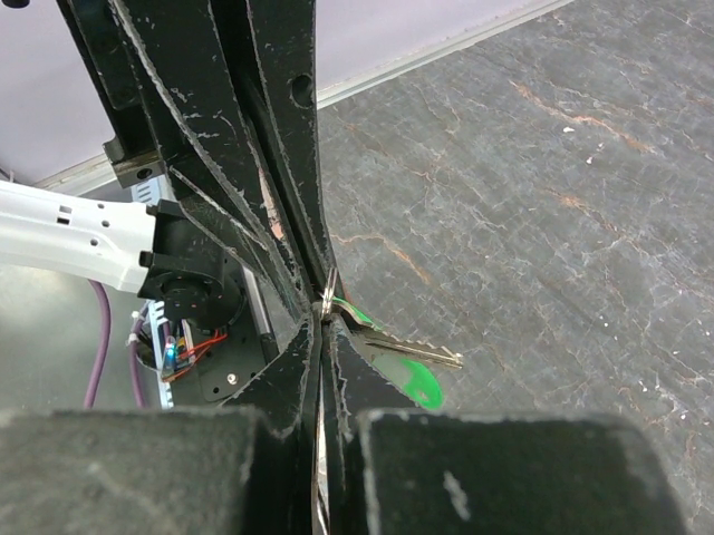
Query: Estimate how far from the lens the surface at (17, 404) is. Round it.
Result: 0.50 m
Query: Estimate how far from the lens the surface at (495, 148) is. Round it.
Result: 0.55 m
Query: Estimate how far from the lens the surface at (310, 207) is. Round it.
Result: 0.15 m
Query: Estimate how far from the lens the surface at (37, 392) is. Round it.
Result: 0.50 m
Query: Estimate how far from the lens the surface at (196, 402) is. Round it.
Result: 0.47 m
Query: Estimate how far from the lens the surface at (185, 193) is. Round it.
Result: 0.18 m
